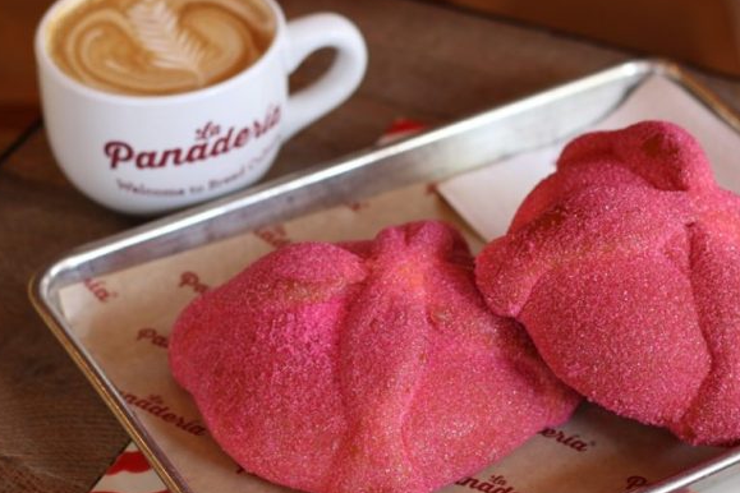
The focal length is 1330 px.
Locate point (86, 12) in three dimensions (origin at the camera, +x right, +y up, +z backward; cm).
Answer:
(-15, 12, -70)

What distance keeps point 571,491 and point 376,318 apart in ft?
0.35

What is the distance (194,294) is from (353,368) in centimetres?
14

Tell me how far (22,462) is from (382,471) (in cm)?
17

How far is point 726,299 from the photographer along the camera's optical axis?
1.73 ft

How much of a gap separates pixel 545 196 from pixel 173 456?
0.19 meters

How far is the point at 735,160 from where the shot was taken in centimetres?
70

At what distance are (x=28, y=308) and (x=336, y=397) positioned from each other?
212 millimetres

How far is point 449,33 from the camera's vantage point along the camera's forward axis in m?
0.84

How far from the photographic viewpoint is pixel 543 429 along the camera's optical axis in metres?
0.56

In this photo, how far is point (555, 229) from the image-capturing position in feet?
1.77

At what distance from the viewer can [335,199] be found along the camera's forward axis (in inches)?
27.1

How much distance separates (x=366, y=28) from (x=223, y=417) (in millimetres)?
379

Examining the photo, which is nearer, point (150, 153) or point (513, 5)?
point (150, 153)

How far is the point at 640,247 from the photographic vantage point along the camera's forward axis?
1.75 feet

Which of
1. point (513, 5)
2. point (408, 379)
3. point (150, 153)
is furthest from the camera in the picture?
point (513, 5)

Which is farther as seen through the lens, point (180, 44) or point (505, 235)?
point (180, 44)

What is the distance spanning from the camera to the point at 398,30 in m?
0.85

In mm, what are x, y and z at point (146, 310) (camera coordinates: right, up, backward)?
(-106, -31, -629)

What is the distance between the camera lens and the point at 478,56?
0.82 meters

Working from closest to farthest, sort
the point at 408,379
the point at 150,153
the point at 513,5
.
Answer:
1. the point at 408,379
2. the point at 150,153
3. the point at 513,5

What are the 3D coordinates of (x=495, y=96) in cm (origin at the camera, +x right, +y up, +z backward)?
(7, 9, -79)
